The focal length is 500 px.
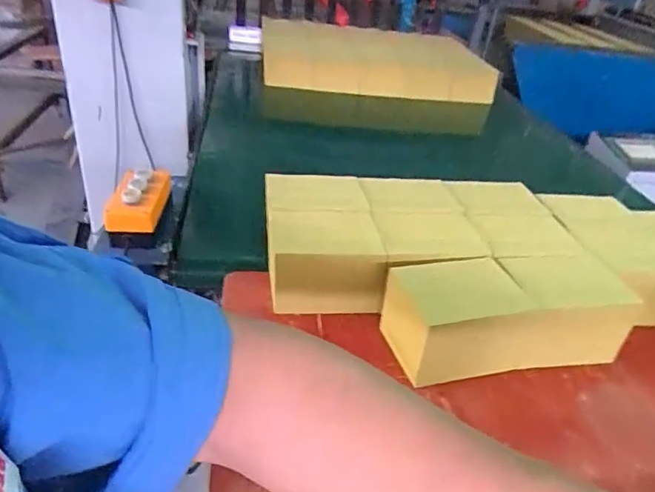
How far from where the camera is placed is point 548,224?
0.853m

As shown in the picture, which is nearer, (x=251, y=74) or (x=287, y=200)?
(x=287, y=200)

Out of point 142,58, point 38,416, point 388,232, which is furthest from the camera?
point 142,58

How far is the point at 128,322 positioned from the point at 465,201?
0.710 m

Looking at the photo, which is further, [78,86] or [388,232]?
[78,86]

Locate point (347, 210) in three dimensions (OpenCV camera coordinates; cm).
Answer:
(3.1, -5.6, 77.9)

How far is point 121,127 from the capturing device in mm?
1199

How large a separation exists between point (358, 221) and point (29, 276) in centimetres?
57.9

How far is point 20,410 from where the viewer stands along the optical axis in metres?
0.197

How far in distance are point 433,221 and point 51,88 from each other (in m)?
1.731

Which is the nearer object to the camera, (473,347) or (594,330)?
(473,347)

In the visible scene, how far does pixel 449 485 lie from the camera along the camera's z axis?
0.220m

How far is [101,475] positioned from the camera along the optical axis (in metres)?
0.246

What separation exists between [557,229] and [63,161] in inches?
78.94

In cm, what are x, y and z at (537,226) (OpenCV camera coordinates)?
(36.1, -3.4, 85.7)

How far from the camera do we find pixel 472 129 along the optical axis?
199.5cm

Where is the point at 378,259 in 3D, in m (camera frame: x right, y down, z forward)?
(0.073, 0.019, 0.703)

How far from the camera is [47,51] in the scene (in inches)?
91.09

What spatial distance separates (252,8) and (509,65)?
1.213 meters

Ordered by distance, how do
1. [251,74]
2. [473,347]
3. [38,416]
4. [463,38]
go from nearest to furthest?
[38,416] → [473,347] → [251,74] → [463,38]

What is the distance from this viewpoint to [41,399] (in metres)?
0.202

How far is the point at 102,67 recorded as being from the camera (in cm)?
112.7

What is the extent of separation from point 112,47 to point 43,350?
3.536 ft
